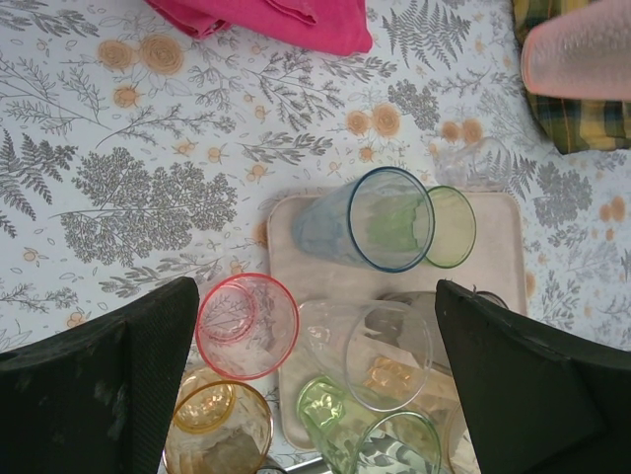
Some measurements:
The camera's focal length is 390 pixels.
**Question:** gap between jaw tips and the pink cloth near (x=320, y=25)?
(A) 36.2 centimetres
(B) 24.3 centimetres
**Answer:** A

